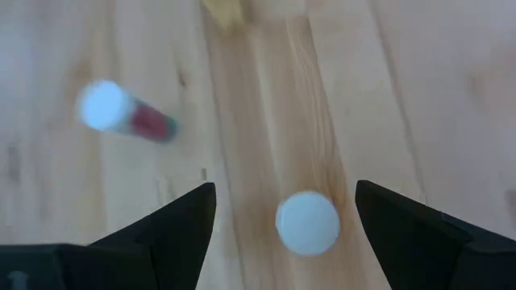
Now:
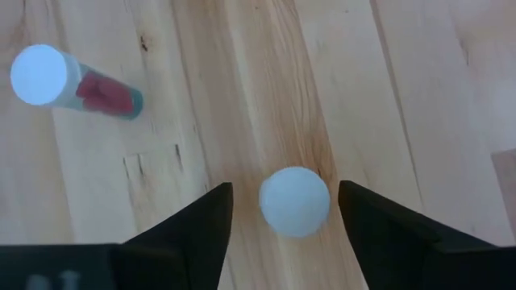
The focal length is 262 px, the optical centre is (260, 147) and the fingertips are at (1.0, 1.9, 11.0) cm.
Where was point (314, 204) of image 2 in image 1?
[326, 225]
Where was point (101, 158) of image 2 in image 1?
[136, 178]
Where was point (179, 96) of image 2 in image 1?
[209, 125]
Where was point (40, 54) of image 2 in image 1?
[105, 89]
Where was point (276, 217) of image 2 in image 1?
[291, 235]
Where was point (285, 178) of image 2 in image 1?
[298, 200]
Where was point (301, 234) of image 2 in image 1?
[313, 253]
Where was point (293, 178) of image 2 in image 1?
[306, 200]
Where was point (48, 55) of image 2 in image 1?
[111, 91]
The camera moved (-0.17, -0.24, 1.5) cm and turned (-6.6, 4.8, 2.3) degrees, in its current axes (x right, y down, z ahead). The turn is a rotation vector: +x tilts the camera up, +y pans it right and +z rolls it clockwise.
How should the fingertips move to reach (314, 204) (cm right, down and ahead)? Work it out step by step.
In image 1: (326, 225)
Lens distortion: small
Corrected for the turn = (326, 225) rotated by (6.6, -4.8, -2.3) degrees = (304, 190)
Shift in y = 190 − 204 = -14 px
Pixels from centre = 190 − 147 = 43 px
Depth = (focal length × move down − pixels from centre × move ahead) ÷ shift = (262 × (-0.24) − 43 × 1.5) ÷ (-14) = (-62.88 − 64.5) ÷ (-14) = -127.38 ÷ (-14) = 9.1 cm
Right of the camera = (x − centre x) × depth ÷ focal length = (314 − 260) × 9.1 ÷ 262 = 1.9 cm
Down from the camera = (y − centre y) × depth ÷ focal length = (204 − 147) × 9.1 ÷ 262 = 2.0 cm
Offset = (right, down, depth) − fingertips = (1.9, 2.0, 9.1) − (1.0, 1.9, 11.0) = (0.9, 0.1, -1.9) cm
Would closing now pinch that exact spot? yes
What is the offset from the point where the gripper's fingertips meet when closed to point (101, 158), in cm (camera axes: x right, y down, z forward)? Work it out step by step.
In image 1: (136, 178)
Lens distortion: small
Corrected for the turn = (136, 178) rotated by (6.6, -4.8, -2.3) degrees = (110, 154)
Shift in x = 110 − 101 = 9 px, too small to triangulate
Depth by eye ≈ 17.0 cm
Right of the camera ≈ -10.5 cm
Down from the camera ≈ 0.7 cm
Offset = (right, down, depth) − fingertips = (-10.5, 0.7, 17.0) − (1.0, 1.9, 11.0) = (-11.5, -1.2, 6.0) cm
Would closing now pinch that exact spot? no
